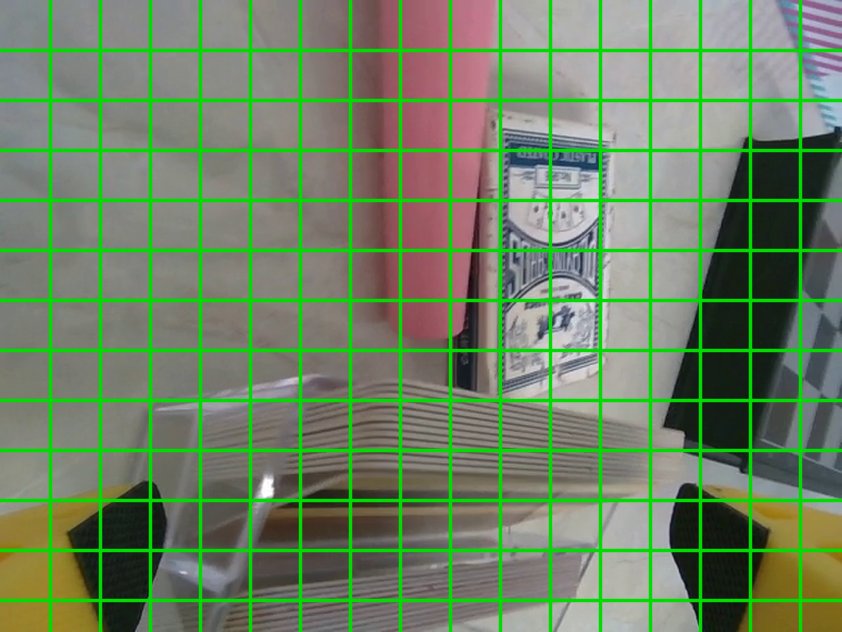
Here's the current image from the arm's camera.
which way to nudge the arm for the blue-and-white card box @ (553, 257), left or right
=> Right.
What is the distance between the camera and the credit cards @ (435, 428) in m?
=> 0.070 meters.
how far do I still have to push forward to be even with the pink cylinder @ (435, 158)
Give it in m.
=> 0.066 meters.
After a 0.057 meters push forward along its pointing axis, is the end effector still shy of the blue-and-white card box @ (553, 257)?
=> Yes.
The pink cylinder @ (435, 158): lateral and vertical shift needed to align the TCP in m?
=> Right: 0.005 meters, up: 0.051 meters.
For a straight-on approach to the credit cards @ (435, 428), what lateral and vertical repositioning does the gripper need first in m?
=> Right: 0.002 meters, up: 0.028 meters.
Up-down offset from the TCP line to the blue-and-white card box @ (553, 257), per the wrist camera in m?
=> Up: 0.015 meters.
